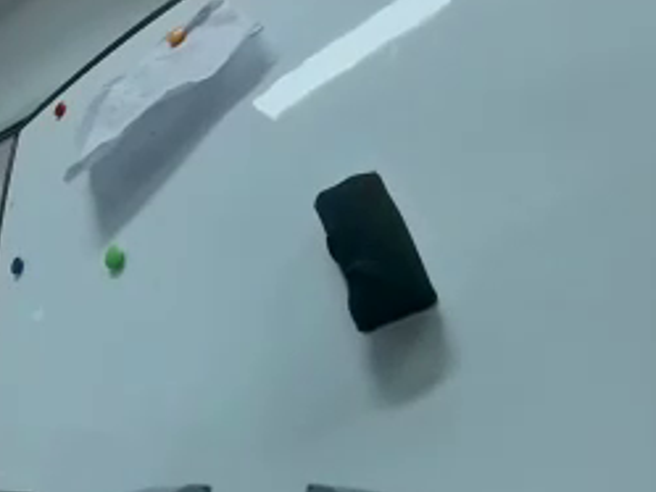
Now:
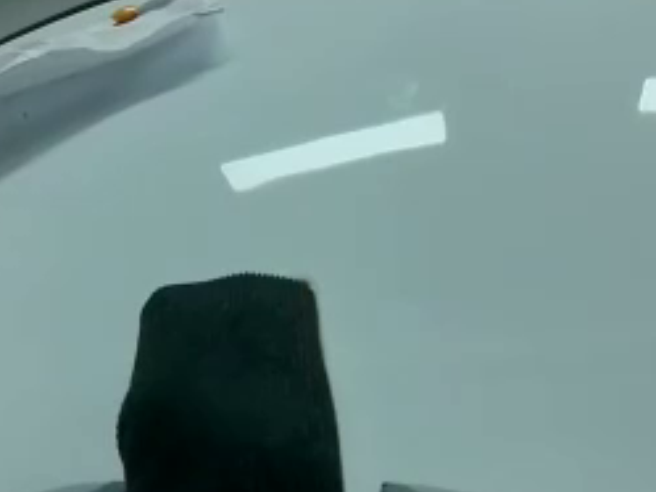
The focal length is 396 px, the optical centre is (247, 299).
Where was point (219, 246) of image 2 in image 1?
[325, 169]
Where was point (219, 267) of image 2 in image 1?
[329, 178]
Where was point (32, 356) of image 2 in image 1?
[257, 247]
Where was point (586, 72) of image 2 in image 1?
[486, 3]
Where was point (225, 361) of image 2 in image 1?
[352, 205]
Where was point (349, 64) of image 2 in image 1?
[350, 46]
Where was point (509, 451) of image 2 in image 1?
[463, 208]
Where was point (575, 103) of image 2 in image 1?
[479, 32]
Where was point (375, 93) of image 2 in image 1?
[370, 63]
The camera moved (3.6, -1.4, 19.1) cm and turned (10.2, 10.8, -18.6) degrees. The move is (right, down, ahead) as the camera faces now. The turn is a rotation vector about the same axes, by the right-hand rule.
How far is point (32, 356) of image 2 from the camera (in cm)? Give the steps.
In image 1: (257, 247)
Lens distortion: too large to triangulate
Estimated depth: about 14.8 cm
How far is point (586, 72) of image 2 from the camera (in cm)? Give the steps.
In image 1: (486, 3)
Lens distortion: too large to triangulate
Estimated depth: about 15.7 cm
